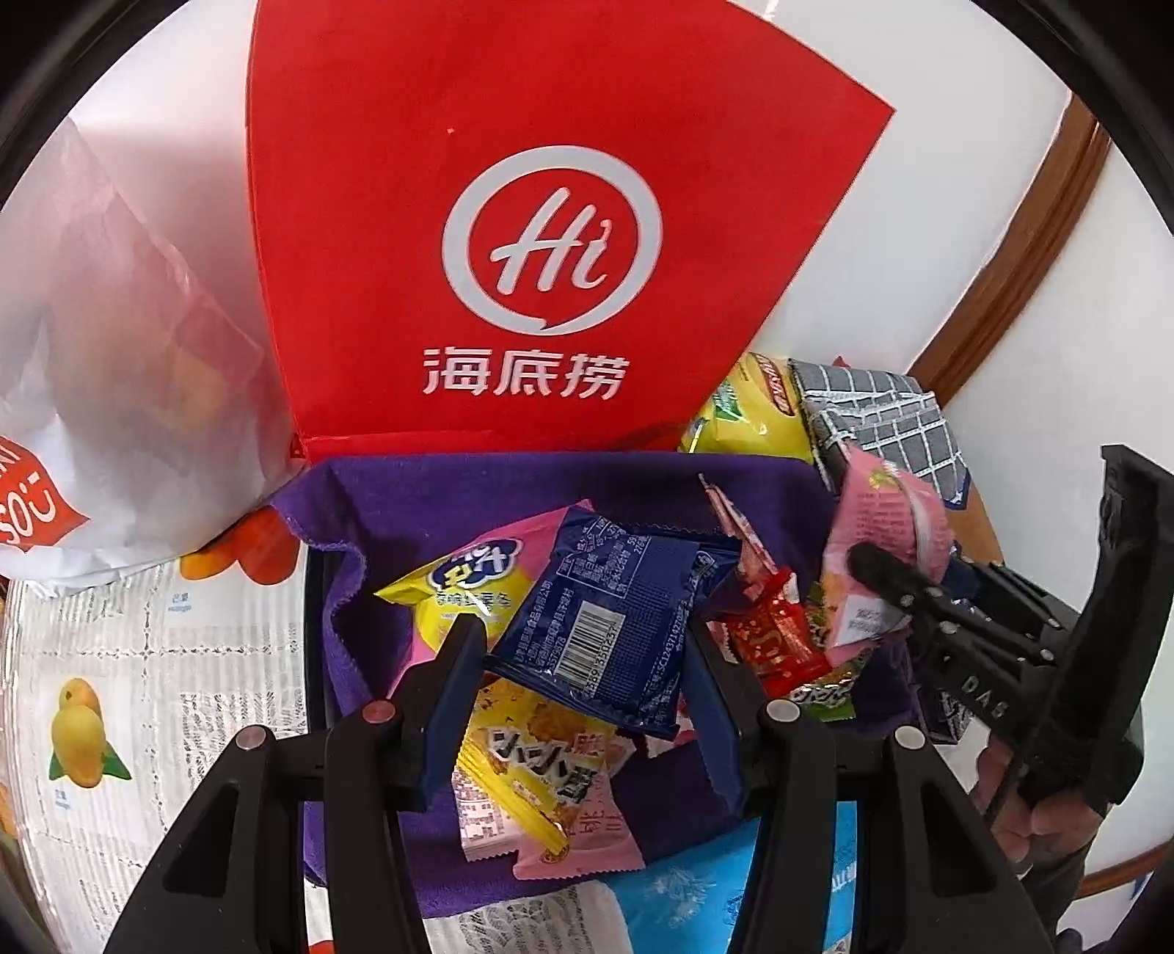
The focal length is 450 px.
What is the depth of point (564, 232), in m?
0.14
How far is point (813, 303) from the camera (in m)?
0.35
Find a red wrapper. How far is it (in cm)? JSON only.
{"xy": [771, 630], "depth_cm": 22.1}
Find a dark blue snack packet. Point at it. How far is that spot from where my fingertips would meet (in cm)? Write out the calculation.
Where the fingertips would meet: pixel (577, 628), depth ≈ 13.1 cm
Dark blue snack packet: pixel (608, 624), depth ≈ 11.0 cm
Ahead = object depth − fingertip depth = 11.0 − 13.1 = -2.1 cm
Right of the fingertips ≈ 0.8 cm
Down from the fingertips ≈ -0.6 cm
Distance = √(ahead² + right² + down²) = √((-2.1)² + 0.8² + (-0.6)²) = 2.3 cm
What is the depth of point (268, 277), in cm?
12.0
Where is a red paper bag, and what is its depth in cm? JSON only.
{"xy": [513, 219], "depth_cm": 13.5}
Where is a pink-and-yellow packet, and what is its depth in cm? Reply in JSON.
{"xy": [477, 592], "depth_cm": 15.9}
